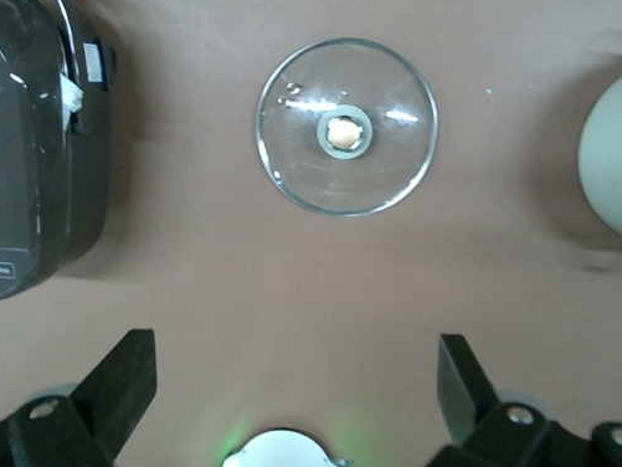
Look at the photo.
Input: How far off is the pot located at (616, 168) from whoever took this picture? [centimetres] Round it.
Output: 54 centimetres
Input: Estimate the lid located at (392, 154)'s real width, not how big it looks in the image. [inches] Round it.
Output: 10 inches
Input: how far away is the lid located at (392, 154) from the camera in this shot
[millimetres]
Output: 656 millimetres
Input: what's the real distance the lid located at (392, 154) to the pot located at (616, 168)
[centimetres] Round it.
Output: 27 centimetres
